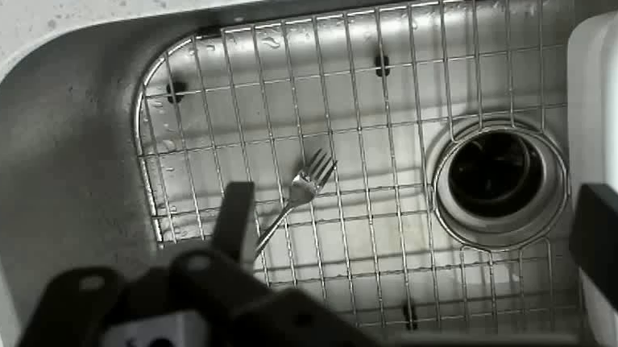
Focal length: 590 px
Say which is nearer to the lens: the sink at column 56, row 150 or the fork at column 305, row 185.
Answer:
The sink.
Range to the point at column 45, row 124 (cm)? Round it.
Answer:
42 cm.
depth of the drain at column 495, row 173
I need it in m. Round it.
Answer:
0.57 m.
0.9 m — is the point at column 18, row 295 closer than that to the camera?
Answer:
Yep.
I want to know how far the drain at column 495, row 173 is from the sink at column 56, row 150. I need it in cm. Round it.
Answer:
39 cm.
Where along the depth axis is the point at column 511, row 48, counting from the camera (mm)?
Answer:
519 mm.
